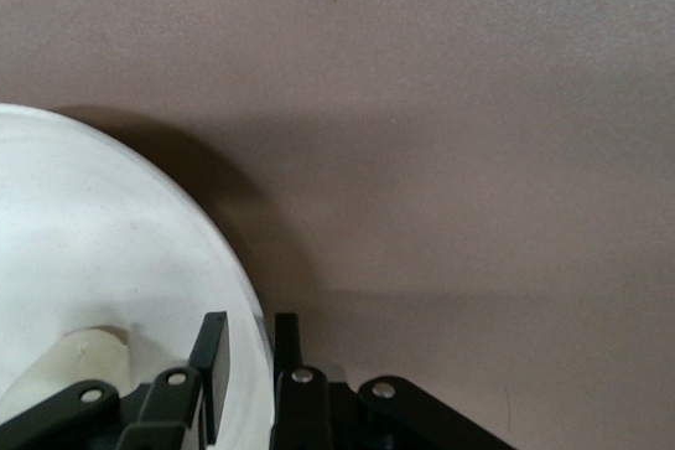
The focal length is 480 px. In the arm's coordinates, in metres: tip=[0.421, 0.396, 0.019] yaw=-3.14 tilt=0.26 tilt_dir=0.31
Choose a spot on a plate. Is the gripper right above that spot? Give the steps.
Plate: at (32, 231)
Going straight down, the gripper lands at: (252, 335)
Offset right in the picture: about -0.093 m
Offset up in the picture: about 0.028 m
Picture right, in the arm's axes = (cos(yaw), sin(yaw)) = (cos(-3.14), sin(-3.14)) = (-1.000, -0.002)
Picture up, in the arm's axes = (-sin(yaw), cos(yaw)) = (0.002, -1.000)
Move = offset right * picture right + offset up * picture up = -0.093 * (-1.000, -0.002) + 0.028 * (0.002, -1.000) = (0.093, -0.028) m
Goal = tip + move = (0.421, 0.396) + (0.093, -0.028) = (0.514, 0.368) m
Distance to move = sqrt(0.093^2 + (-0.028)^2) = 0.097 m
Lined up (within 0.02 m)? 0.097 >= 0.02, so no
